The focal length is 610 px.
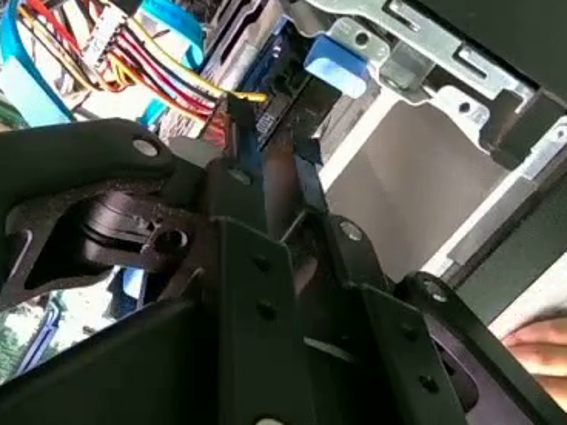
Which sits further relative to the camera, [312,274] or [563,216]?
[563,216]

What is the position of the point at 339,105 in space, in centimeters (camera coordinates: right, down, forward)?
(1.6, -3.1, 17.7)

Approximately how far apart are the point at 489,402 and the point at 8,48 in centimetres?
11.8

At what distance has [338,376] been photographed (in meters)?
0.091

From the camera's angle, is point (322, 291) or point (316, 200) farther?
point (316, 200)

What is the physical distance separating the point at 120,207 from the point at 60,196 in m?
0.016

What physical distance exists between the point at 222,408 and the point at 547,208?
0.135 metres

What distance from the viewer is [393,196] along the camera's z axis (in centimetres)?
26.2

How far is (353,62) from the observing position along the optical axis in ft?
0.528

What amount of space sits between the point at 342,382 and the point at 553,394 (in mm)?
366

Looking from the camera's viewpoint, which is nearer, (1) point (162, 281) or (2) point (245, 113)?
(1) point (162, 281)

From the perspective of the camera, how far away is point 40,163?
3.49 inches

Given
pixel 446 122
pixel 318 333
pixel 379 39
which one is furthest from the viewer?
pixel 446 122

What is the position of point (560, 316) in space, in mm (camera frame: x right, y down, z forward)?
(184, 69, 432)

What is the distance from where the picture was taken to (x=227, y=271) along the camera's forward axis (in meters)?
0.086

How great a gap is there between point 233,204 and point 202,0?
0.182 metres

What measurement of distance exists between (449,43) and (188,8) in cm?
15.0

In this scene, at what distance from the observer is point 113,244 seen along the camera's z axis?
0.347 ft

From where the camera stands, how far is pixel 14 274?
0.294 ft

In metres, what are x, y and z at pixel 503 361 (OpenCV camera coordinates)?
(0.038, 0.026, 0.113)

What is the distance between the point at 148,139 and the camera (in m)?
0.112

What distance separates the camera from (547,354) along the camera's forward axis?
414mm

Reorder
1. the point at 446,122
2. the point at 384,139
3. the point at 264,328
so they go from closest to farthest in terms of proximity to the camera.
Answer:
the point at 264,328
the point at 446,122
the point at 384,139
